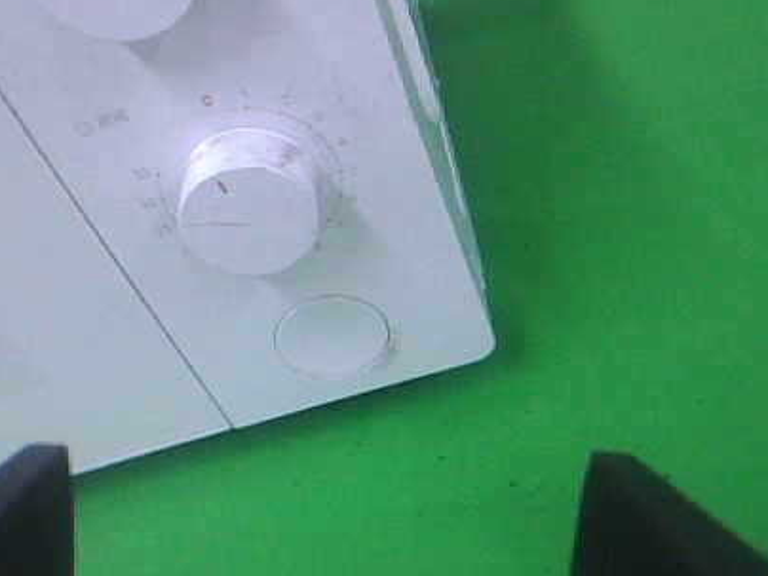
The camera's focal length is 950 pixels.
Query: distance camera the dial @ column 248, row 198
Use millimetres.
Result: ~236 millimetres
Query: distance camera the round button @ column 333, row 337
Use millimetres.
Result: ~289 millimetres
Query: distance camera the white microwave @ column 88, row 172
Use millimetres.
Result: ~249 millimetres
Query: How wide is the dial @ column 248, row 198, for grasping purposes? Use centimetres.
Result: ~3.4 centimetres
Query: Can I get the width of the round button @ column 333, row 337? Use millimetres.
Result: ~34 millimetres
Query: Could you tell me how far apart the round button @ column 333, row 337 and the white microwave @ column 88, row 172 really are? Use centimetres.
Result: ~8.9 centimetres
